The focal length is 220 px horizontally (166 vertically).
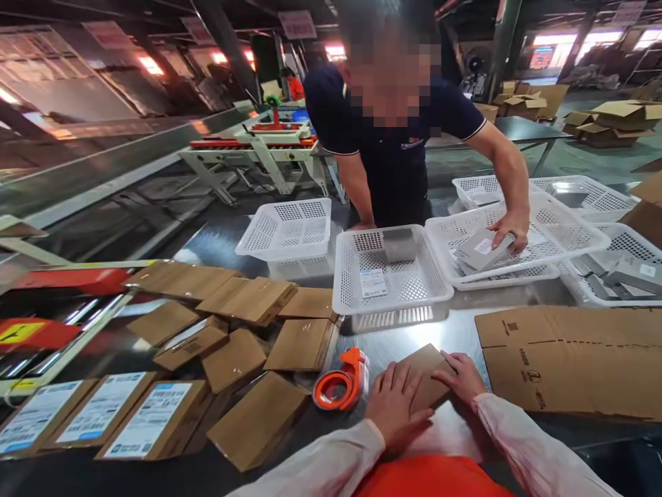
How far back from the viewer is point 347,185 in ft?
2.706

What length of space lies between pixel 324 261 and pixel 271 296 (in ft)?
1.022

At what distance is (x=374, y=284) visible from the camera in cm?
71.8

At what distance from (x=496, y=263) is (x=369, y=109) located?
24.40 inches

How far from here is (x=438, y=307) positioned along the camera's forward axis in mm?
595

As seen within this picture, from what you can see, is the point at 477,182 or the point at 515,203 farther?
the point at 477,182

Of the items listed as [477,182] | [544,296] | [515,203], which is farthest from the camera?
[477,182]

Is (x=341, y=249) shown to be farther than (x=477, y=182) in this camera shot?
No

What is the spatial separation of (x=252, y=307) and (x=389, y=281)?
387 millimetres

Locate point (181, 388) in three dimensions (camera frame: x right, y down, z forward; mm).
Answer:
(-297, 397, 594)

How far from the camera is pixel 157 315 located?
801 mm

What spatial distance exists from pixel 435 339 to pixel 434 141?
2.556 m

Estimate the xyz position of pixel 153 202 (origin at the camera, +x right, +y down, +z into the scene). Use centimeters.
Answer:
(-188.8, -68.4, 333.9)

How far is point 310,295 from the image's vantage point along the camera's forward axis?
2.193 ft

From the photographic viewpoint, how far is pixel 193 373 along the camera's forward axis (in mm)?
730

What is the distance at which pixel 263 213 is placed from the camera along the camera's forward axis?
1.123 metres

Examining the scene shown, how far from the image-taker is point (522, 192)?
47.4 cm

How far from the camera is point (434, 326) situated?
1792 millimetres

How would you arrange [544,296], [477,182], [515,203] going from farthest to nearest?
[477,182] → [544,296] → [515,203]

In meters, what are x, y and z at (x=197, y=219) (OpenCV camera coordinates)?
(-1.363, -0.420, 3.062)

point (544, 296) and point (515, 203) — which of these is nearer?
point (515, 203)

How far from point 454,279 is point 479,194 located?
0.751m

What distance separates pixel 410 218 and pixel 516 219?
0.751 meters
